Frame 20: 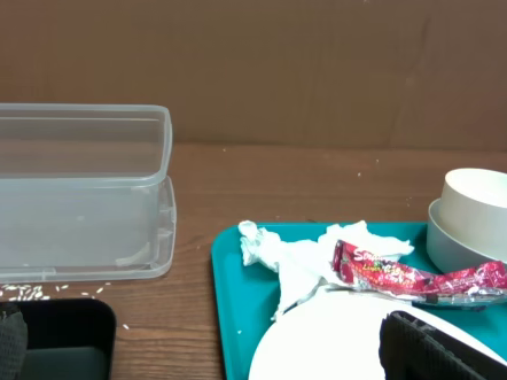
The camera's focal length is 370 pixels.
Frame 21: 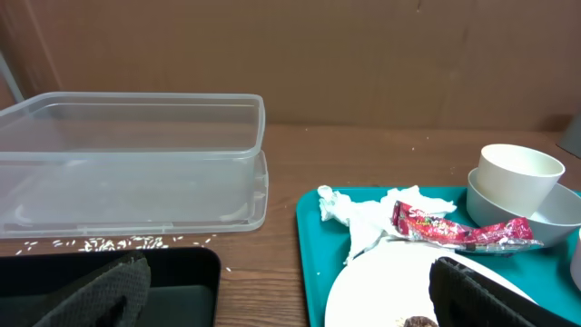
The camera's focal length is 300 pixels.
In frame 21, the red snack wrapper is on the right.
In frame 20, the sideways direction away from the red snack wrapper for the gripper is left.
